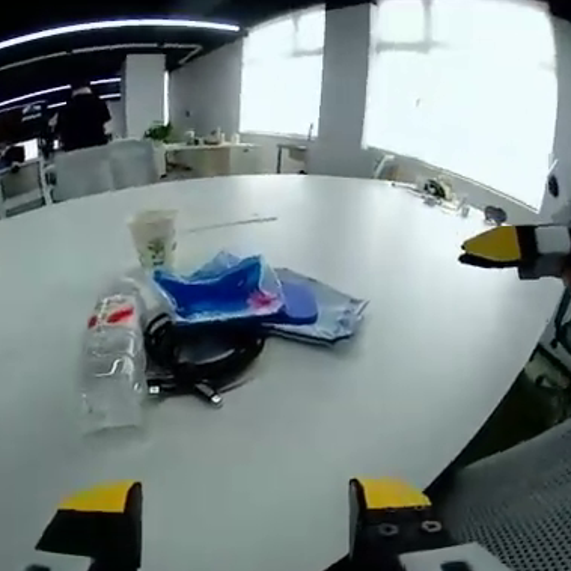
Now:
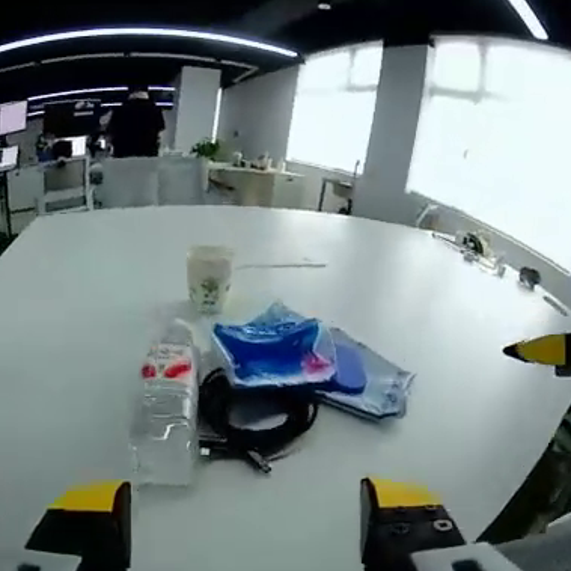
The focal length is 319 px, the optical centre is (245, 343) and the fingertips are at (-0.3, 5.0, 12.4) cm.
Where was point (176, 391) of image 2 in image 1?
[121, 335]
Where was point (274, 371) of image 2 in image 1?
[218, 309]
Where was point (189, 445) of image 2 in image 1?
[137, 385]
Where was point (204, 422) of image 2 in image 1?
[153, 365]
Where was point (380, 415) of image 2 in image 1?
[332, 339]
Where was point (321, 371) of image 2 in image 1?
[268, 305]
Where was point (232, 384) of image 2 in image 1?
[175, 323]
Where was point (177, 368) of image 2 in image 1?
[119, 314]
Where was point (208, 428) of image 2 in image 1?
[157, 369]
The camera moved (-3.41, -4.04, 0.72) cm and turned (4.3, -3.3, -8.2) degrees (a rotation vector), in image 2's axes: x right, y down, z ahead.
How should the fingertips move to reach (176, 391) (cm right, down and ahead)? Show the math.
Match in image 1: (121, 335)
Lens distortion: too large to triangulate
Estimated depth ≈ 24.3 cm
Right of the camera ≈ -5.4 cm
Down from the camera ≈ 3.7 cm
Offset = (right, down, depth) - fingertips = (-5.4, 3.7, 24.3) - (-0.3, 5.0, 12.4) = (-5.1, -1.3, 11.9) cm
Is that point where the fingertips would close? no
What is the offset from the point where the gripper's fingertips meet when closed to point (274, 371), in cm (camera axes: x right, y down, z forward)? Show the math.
Match in image 1: (218, 309)
Lens distortion: small
Without the rotation = (218, 309) rotated by (-4.3, 3.3, 8.2) degrees = (240, 331)
Shift in y = 331 - 371 = -40 px
Pixels from centre = 331 - 343 = -12 px
Depth = (focal length * move down - pixels from centre * move ahead) / shift = (319 * (-4.04) - (-12) * 0.72) / (-40) = (-1288.76 - (-8.64)) / (-40) = -1280.12 / (-40) = 32.0 cm
Right of the camera = (x - centre x) * depth / focal length = (274 - 245) * 32.0 / 319 = 2.9 cm
Down from the camera = (y - centre y) * depth / focal length = (371 - 343) * 32.0 / 319 = 2.8 cm
Offset = (right, down, depth) - fingertips = (2.9, 2.8, 32.0) - (-0.3, 5.0, 12.4) = (3.2, -2.2, 19.6) cm
Is that point where the fingertips would close? no
